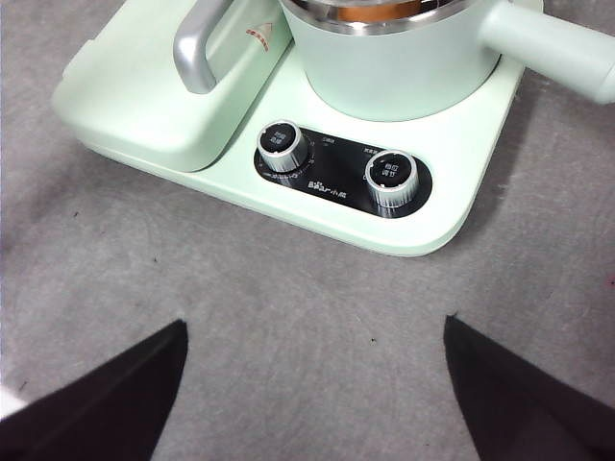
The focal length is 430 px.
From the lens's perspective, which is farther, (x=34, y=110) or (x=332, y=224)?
(x=34, y=110)

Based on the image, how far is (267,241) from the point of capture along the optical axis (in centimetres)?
36.2

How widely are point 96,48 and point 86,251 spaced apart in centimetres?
18.2

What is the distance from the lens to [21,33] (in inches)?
23.27

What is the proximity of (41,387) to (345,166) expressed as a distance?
30.1 centimetres

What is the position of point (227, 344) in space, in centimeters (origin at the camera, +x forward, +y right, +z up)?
(33.1, -6.7, -8.8)

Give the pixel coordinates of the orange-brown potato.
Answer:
[356,9]

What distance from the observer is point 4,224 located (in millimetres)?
441

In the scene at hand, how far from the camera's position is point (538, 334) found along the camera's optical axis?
0.932ft

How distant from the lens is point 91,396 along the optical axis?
8.2cm

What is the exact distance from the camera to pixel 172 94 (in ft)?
1.091

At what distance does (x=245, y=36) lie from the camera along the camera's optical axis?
1.108 ft

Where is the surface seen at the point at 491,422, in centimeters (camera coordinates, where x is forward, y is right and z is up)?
(9.6, 3.9, -4.2)

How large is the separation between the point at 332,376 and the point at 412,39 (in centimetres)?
22.2

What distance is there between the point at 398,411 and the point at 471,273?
10.8 cm

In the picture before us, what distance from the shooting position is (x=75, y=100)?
1.177 feet

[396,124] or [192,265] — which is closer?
[396,124]

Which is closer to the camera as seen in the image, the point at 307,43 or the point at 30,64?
the point at 307,43
